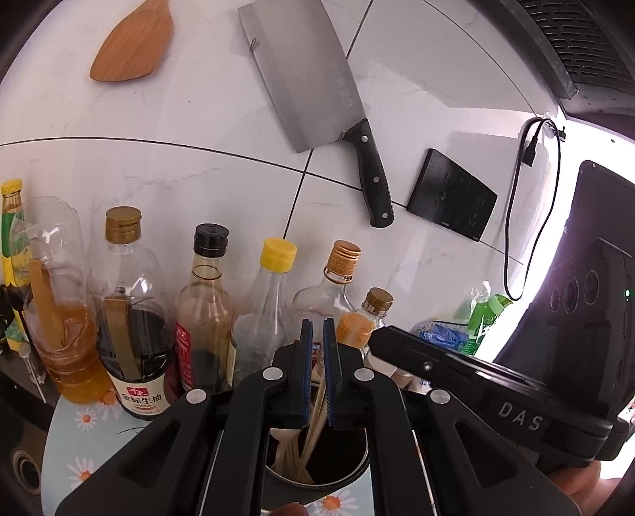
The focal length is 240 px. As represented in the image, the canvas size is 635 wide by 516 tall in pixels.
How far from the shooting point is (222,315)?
23.4cm

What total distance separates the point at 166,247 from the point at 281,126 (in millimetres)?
179

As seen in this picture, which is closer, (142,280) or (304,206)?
(142,280)

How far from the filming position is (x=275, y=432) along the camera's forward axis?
16.3 cm

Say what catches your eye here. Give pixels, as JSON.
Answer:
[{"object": "glass bottles", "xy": [206, 309]}]

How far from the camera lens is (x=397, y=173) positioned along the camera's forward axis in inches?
10.50

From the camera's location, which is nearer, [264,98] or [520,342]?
[264,98]

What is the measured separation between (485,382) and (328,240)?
23.5cm

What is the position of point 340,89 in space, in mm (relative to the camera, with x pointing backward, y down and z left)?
(-194, -172, -22)

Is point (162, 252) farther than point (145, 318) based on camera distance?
Yes

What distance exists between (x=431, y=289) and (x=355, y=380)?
35.1 centimetres

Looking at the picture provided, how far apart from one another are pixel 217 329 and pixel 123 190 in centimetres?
18.6

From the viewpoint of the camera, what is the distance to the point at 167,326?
0.231 meters

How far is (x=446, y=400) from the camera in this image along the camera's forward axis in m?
0.061

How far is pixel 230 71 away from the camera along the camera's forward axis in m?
0.170

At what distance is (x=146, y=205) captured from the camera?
209 mm

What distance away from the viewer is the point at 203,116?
0.186 meters

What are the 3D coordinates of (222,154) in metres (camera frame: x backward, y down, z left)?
(-0.211, -0.110, 0.095)
